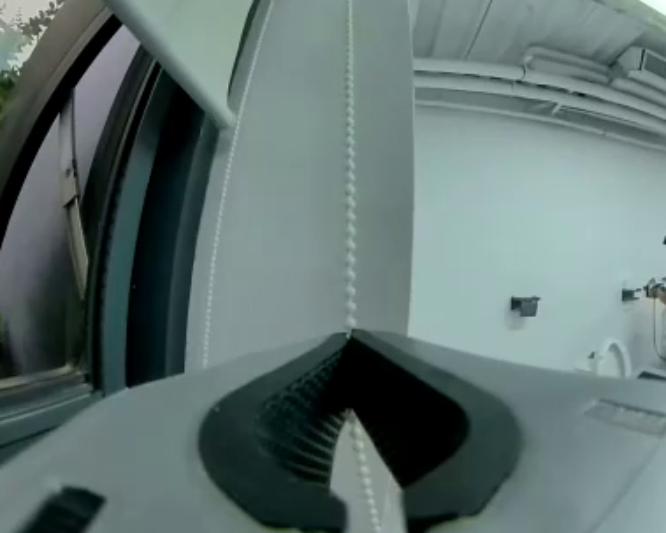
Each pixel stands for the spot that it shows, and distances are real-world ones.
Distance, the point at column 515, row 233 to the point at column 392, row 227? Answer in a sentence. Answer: Measured in 3D, the distance from the point at column 515, row 233 to the point at column 392, row 227 is 185.9cm.
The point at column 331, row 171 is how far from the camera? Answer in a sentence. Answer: Measured from the camera, the point at column 331, row 171 is 26.3cm away.
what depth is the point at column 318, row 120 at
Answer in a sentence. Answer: The point at column 318, row 120 is at a depth of 26.5cm.
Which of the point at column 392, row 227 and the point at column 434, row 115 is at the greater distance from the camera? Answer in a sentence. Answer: Of the point at column 392, row 227 and the point at column 434, row 115, the more remote from the camera is the point at column 434, row 115.
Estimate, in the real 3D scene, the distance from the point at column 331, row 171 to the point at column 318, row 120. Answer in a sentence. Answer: distance from the point at column 331, row 171 to the point at column 318, row 120 is roughly 6.5cm
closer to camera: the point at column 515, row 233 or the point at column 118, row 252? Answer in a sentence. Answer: Of the point at column 515, row 233 and the point at column 118, row 252, the camera is closer to the point at column 118, row 252.
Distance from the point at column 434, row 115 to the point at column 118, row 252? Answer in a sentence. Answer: The segment joining the point at column 118, row 252 and the point at column 434, row 115 has a length of 210.4cm.
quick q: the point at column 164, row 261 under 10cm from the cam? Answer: Nope.
